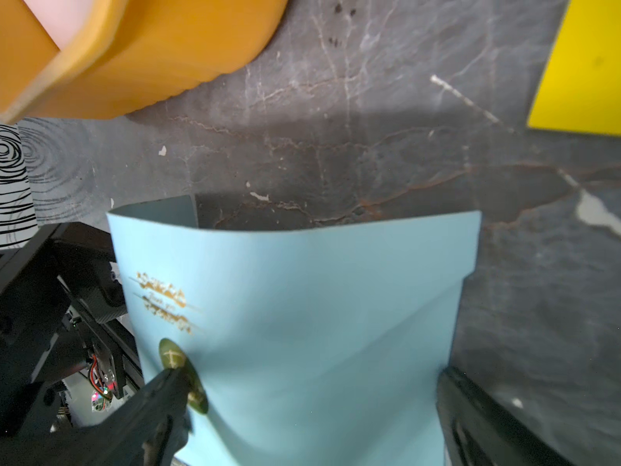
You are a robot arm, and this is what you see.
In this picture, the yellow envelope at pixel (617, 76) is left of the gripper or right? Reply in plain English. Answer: Relative to the gripper, the yellow envelope at pixel (617, 76) is on the right.
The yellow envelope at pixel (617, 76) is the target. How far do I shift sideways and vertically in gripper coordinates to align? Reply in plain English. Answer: To line the gripper up with the yellow envelope at pixel (617, 76) in its own frame, it should move 72 mm to the right and 91 mm up.
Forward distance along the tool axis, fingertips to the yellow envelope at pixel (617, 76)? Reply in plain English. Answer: The remaining forward travel before the fingers are even with the yellow envelope at pixel (617, 76) is 8 mm.
